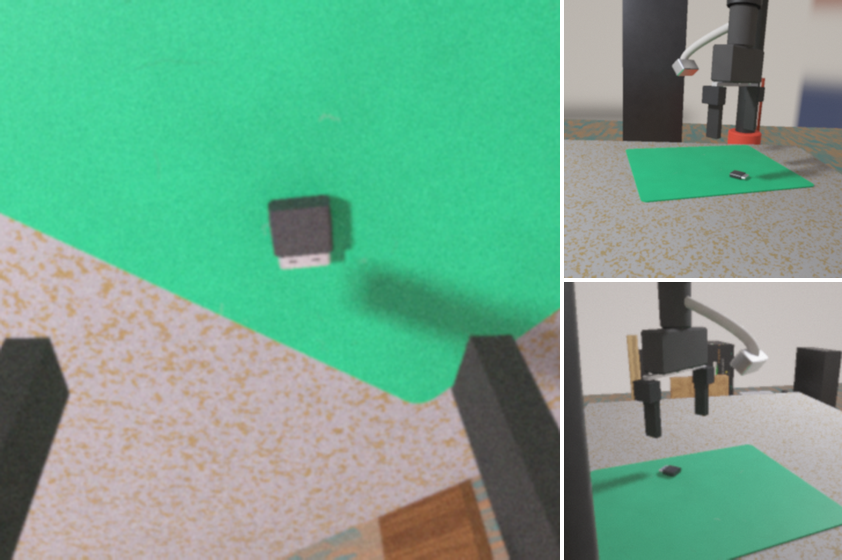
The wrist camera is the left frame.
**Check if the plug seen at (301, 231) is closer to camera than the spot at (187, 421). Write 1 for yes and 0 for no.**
1

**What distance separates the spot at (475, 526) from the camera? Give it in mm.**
About 1274 mm from the camera.

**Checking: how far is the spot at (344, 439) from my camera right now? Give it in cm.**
That's 30.7 cm.

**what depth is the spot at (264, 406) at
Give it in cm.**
Its depth is about 28.7 cm.

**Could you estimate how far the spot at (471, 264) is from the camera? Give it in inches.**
About 8.7 in.

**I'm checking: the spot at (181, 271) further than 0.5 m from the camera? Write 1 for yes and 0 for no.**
0

